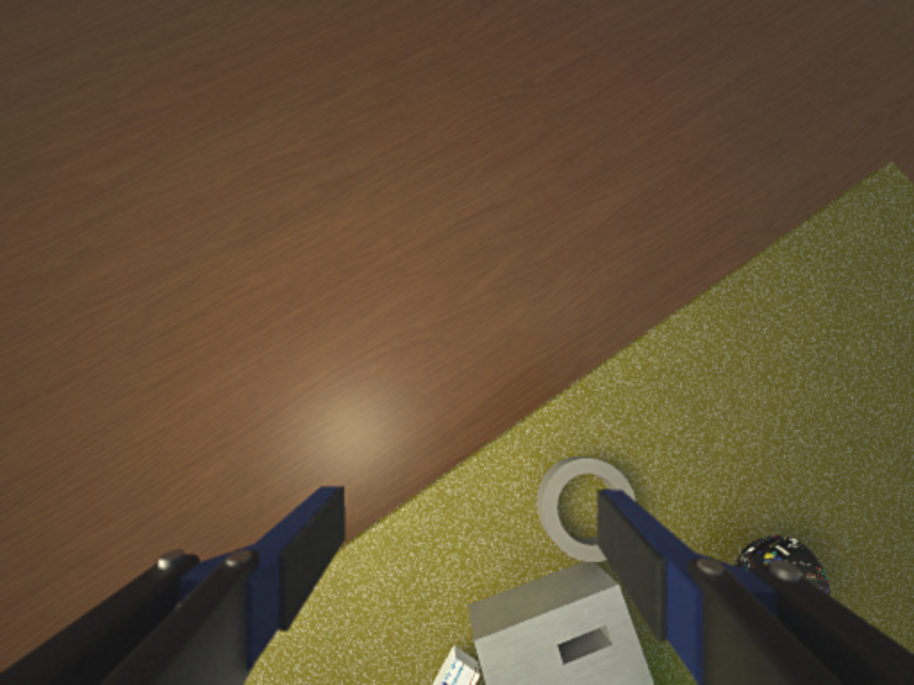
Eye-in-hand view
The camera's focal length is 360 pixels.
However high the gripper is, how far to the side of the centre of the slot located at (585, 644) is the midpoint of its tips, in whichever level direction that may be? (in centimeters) 22 cm
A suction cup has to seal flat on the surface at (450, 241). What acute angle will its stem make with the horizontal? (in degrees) 90°
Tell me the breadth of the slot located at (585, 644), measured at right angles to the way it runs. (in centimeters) 2 cm
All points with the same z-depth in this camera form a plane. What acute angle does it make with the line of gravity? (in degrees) 78°
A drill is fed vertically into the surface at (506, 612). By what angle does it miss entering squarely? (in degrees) 90°
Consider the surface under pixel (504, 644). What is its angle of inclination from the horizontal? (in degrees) 0°
